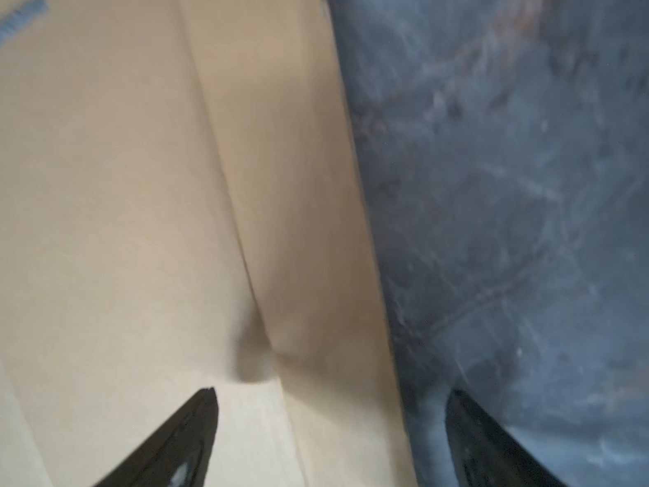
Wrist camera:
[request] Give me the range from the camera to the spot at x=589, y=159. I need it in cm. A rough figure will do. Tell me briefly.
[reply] The camera is separated from the spot at x=589, y=159 by 7 centimetres.
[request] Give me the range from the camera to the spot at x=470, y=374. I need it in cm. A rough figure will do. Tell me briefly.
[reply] The camera is separated from the spot at x=470, y=374 by 9 centimetres.
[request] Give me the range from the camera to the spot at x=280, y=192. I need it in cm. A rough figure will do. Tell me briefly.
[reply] The camera is separated from the spot at x=280, y=192 by 9 centimetres.
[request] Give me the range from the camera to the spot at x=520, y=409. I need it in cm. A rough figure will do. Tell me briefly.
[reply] The camera is separated from the spot at x=520, y=409 by 9 centimetres.
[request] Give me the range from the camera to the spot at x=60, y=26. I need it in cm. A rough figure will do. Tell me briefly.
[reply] The camera is separated from the spot at x=60, y=26 by 10 centimetres.
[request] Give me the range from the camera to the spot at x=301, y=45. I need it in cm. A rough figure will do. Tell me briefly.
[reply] The camera is separated from the spot at x=301, y=45 by 8 centimetres.
